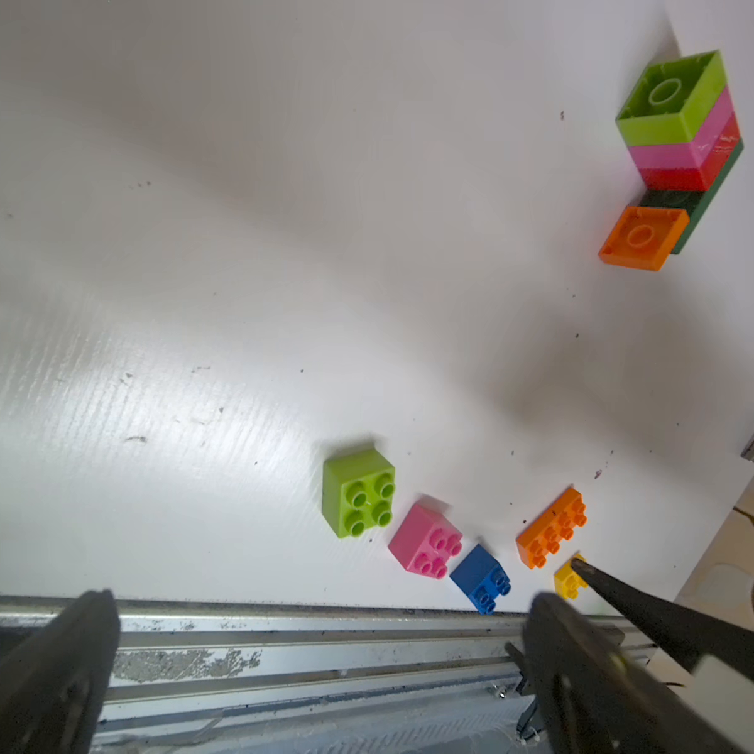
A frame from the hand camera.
Question: What distance is the small orange brick at <647, 231> from the robot's fingertips?
A. 27cm
B. 40cm
Answer: A

Question: State whether the blue brick at <480, 577> appears left or right of the gripper.
A. right
B. left
Answer: A

Question: In gripper-forward terms, how far away is the blue brick at <480, 577> from the tips?
A. 57cm
B. 117cm
C. 14cm
D. 28cm
Answer: C

